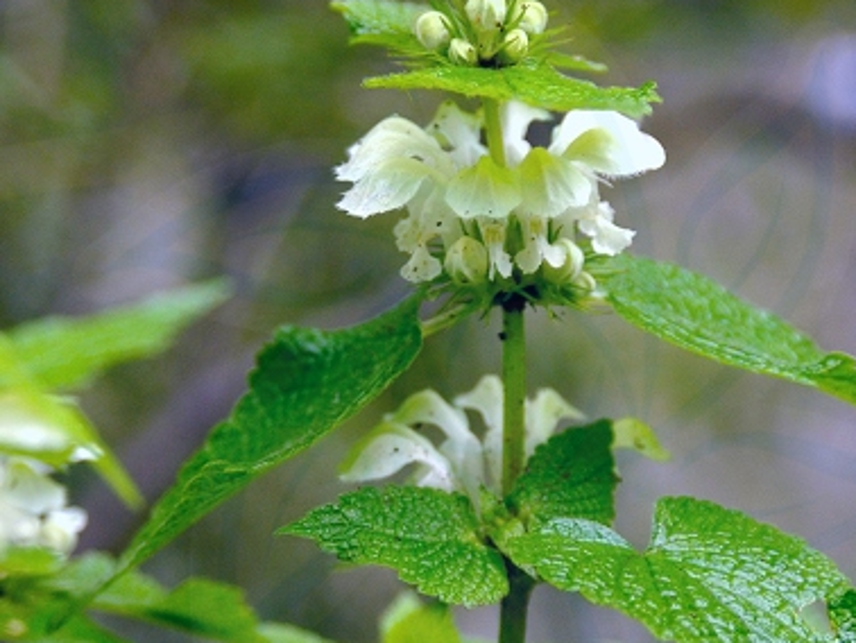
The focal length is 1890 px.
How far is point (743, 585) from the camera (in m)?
0.22
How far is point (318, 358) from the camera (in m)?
0.26
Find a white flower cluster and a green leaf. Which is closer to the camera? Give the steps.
White flower cluster: at (499, 193), depth ≈ 24.3 cm
Green leaf: at (739, 616), depth ≈ 21.8 cm
Compare the depths: 21.8 < 24.3
Closer: green leaf
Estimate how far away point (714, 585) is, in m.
0.22
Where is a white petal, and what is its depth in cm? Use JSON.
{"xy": [608, 143], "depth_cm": 25.6}
